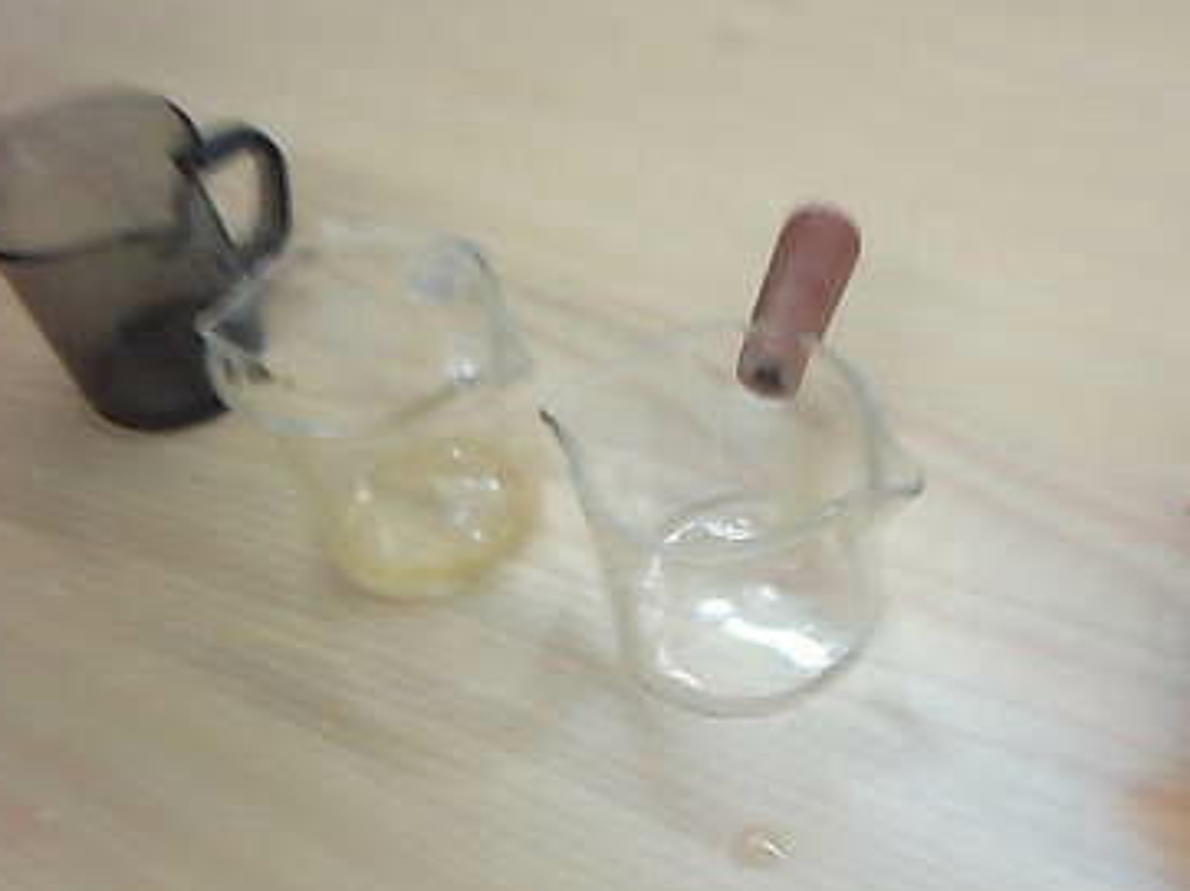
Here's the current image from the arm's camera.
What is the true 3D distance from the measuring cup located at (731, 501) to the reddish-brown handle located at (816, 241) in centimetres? approx 6.2 cm
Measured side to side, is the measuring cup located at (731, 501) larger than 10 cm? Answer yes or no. No
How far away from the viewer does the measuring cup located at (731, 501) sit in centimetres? Estimated at 34.8 cm.
